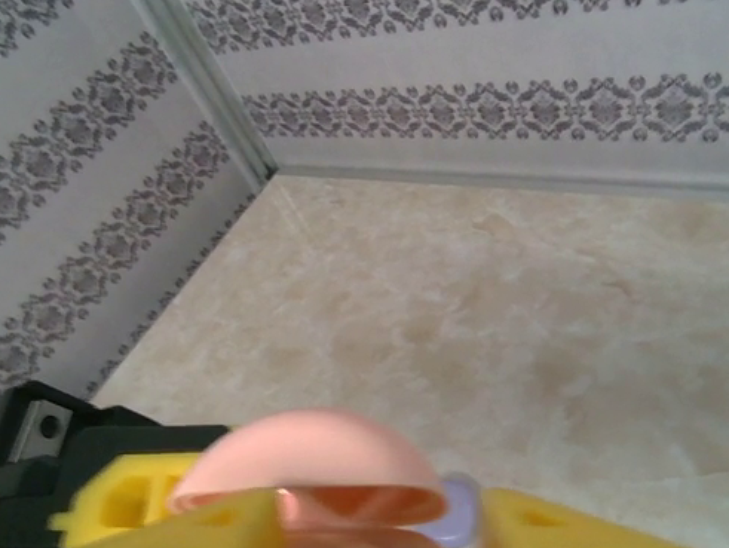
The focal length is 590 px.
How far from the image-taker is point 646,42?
1.615 feet

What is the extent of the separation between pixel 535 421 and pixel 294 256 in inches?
14.33

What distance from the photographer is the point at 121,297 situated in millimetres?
763

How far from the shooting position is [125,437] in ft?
0.410

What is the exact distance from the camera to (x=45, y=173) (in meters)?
0.669

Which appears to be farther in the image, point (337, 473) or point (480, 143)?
point (480, 143)

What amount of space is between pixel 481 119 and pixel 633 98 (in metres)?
0.161

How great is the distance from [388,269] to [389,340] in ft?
0.320

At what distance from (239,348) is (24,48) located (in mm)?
394

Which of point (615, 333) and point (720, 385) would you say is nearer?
point (720, 385)

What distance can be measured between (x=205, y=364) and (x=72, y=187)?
27.0 centimetres

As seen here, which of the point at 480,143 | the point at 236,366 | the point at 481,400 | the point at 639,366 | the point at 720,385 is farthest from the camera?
the point at 480,143

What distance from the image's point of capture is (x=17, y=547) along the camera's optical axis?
117 millimetres

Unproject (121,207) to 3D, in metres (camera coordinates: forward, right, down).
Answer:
(0.748, -0.308, -0.084)

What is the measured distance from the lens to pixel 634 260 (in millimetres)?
514

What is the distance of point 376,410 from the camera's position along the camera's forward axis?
51.1cm

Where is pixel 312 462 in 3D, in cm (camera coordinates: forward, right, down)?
(9.1, -0.8, 3.0)

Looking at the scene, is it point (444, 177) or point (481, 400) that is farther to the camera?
point (444, 177)

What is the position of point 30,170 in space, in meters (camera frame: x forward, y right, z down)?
(0.656, -0.371, -0.115)

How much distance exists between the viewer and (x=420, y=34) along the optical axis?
603 millimetres

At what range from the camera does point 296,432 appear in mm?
94

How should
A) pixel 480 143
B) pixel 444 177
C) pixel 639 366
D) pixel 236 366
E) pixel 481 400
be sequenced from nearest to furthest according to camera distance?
1. pixel 639 366
2. pixel 481 400
3. pixel 236 366
4. pixel 480 143
5. pixel 444 177

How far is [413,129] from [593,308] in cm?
32.2
